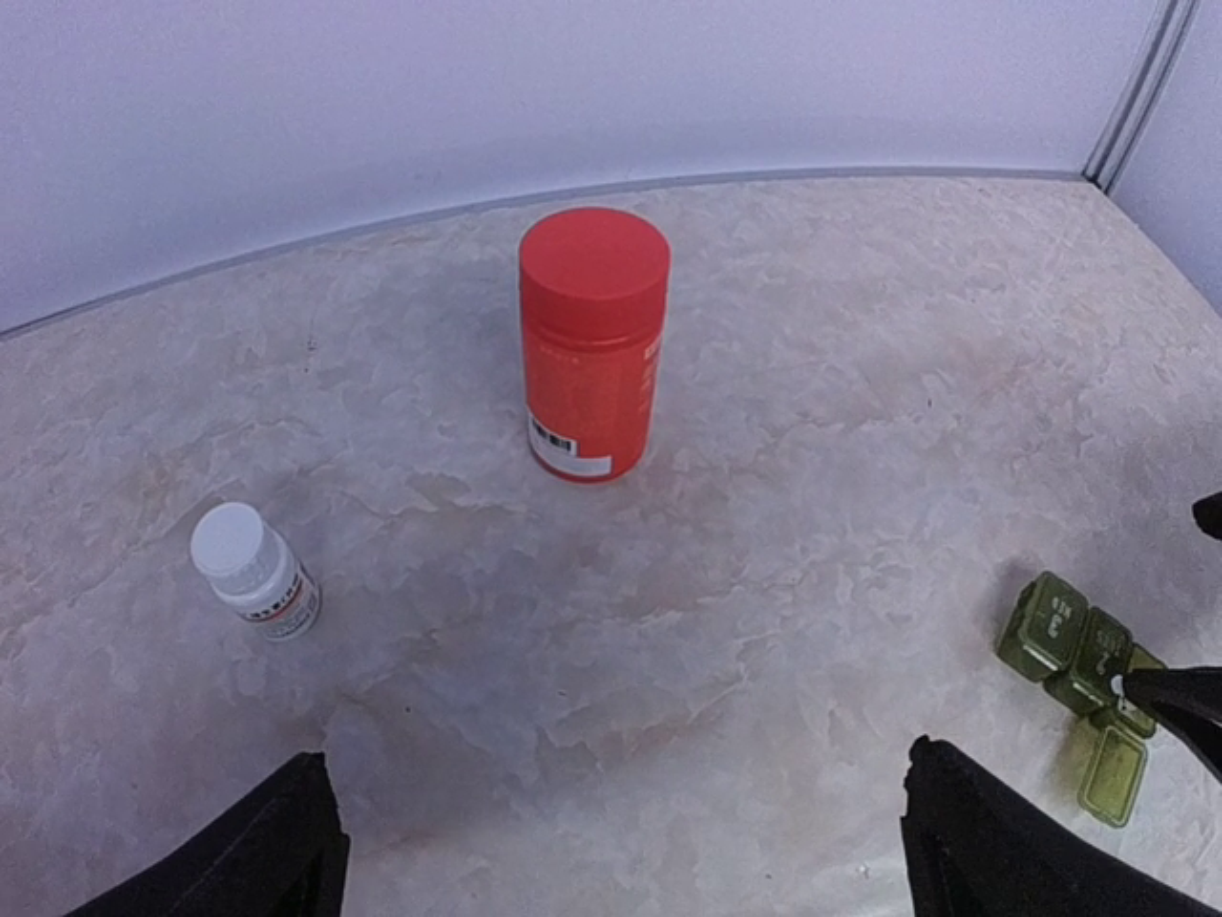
Suppose you stand behind the camera facing the same way. Which shoulder, right or left, is the small white bottle near x=243, y=558 closer to?
Answer: left
If rows were numbered upward starting from the bottom edge, which of the orange-red bottle near x=596, y=262 or the small white bottle near x=243, y=558 would be in a higher-numbered row?
Answer: the orange-red bottle
Hauling the small white bottle near x=243, y=558 over to the orange-red bottle near x=596, y=262, which side of the small white bottle near x=243, y=558 is the leading side, right or left?
Answer: right
